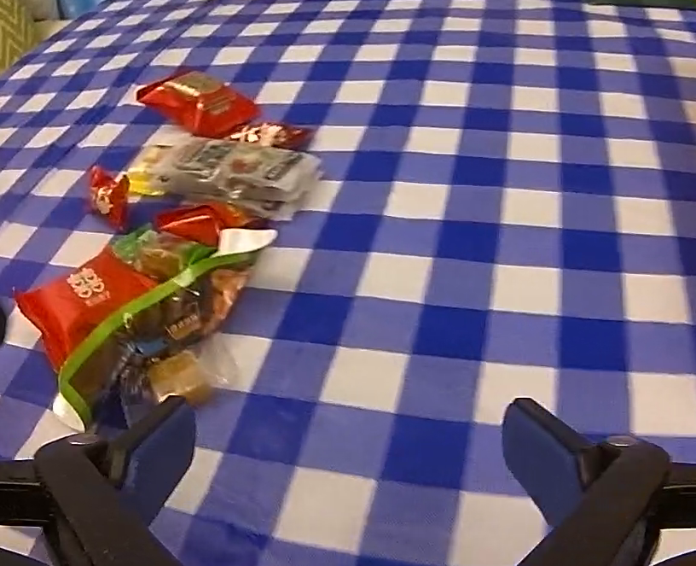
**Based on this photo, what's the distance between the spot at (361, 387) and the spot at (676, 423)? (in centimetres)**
I get 11.4 centimetres.

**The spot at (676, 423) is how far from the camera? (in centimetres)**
Looks like 19.8 centimetres.

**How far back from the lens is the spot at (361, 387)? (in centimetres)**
It's 23.1 centimetres away.

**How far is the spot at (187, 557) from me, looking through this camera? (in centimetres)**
I'd estimate 18.9 centimetres.

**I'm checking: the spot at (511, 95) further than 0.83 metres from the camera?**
no

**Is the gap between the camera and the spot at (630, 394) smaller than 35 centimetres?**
yes

